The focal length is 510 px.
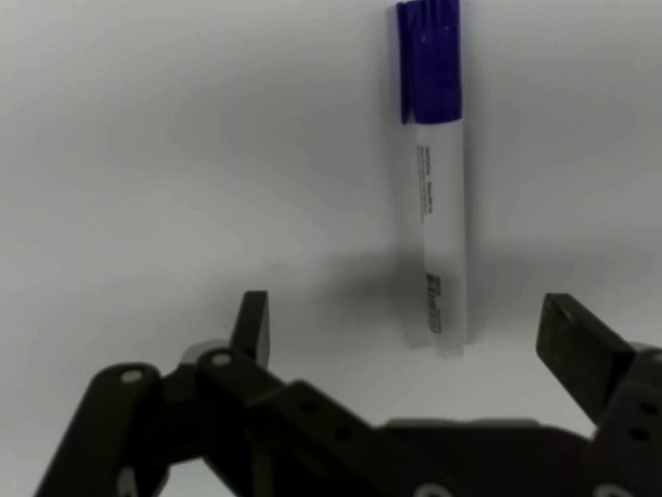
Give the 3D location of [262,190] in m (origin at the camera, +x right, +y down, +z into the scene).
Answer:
(-0.025, -0.021, 0.185)

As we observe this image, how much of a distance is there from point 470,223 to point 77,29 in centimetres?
15.1

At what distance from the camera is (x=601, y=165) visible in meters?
0.187

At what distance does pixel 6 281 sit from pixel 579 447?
20.1 cm

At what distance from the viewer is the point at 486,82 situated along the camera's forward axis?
17.4 cm

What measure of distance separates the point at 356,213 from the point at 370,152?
0.077 feet

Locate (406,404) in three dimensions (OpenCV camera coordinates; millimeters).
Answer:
(33, 69, 227)

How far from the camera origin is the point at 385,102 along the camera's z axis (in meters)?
0.175

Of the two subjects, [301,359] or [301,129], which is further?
[301,359]

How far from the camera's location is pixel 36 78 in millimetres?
166

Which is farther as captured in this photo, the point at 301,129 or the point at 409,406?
the point at 409,406

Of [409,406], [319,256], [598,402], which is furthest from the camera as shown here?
[409,406]

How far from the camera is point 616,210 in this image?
0.637ft

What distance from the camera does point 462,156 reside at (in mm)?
175

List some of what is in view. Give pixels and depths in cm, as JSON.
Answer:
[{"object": "marker", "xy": [441, 187], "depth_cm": 17.6}]

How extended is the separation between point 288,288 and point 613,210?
127mm

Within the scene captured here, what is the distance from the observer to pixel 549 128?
0.181 m

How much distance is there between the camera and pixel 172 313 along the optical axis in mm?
204
